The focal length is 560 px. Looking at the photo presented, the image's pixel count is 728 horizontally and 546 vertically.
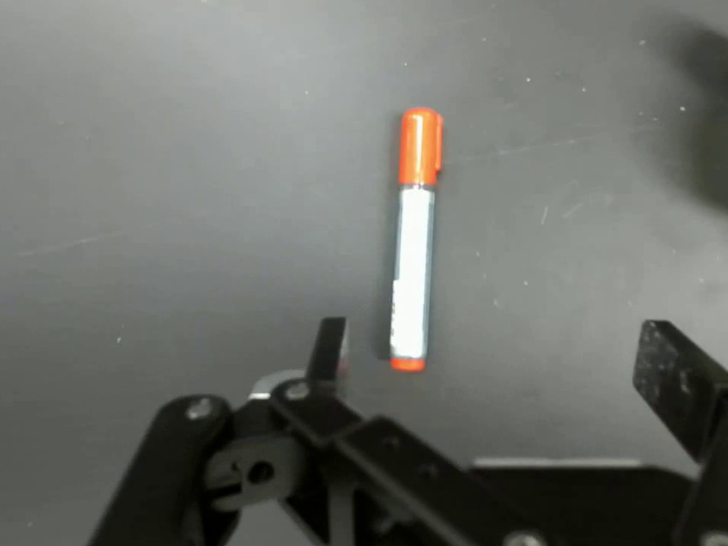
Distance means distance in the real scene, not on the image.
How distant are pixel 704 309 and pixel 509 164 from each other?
0.133 metres

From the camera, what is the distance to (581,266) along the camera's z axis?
29.2 centimetres

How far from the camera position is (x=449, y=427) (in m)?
0.301

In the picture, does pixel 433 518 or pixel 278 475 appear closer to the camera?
pixel 433 518

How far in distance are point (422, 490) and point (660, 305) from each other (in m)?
0.262

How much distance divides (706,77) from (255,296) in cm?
26.2

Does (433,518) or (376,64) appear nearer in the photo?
(433,518)

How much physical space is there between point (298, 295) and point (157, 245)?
0.077 metres

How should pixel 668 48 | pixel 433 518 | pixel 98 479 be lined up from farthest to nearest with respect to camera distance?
1. pixel 98 479
2. pixel 668 48
3. pixel 433 518

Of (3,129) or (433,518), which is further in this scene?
(3,129)

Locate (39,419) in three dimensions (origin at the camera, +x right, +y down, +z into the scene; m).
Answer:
(-0.171, 0.078, 0.303)

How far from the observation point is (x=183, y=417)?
106 mm

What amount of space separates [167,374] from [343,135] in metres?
0.156

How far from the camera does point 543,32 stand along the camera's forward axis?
28.1cm

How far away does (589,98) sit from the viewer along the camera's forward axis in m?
0.284

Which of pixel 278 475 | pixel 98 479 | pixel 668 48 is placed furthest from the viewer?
pixel 98 479

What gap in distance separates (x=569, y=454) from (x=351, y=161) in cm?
19.9

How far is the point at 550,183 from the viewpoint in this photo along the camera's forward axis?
28.8 centimetres

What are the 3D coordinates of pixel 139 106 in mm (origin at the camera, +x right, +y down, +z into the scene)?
(-112, -84, 286)

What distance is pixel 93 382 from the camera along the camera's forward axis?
0.986 feet

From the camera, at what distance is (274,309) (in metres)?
0.296

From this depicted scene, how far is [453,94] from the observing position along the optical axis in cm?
28.4

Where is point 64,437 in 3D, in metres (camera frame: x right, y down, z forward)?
(-0.159, 0.087, 0.303)
